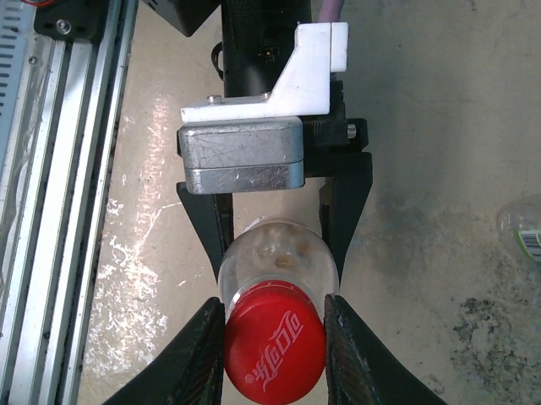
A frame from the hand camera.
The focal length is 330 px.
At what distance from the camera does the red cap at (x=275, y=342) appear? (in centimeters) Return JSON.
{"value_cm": 9.0}
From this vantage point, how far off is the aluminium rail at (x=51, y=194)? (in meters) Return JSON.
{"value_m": 0.347}
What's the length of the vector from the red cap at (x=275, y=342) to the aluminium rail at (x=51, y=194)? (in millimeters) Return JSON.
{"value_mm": 350}
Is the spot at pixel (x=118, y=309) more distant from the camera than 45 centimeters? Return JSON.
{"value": false}
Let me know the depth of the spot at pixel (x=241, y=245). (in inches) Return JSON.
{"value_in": 6.0}
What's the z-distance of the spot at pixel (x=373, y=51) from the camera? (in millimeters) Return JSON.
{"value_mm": 361}
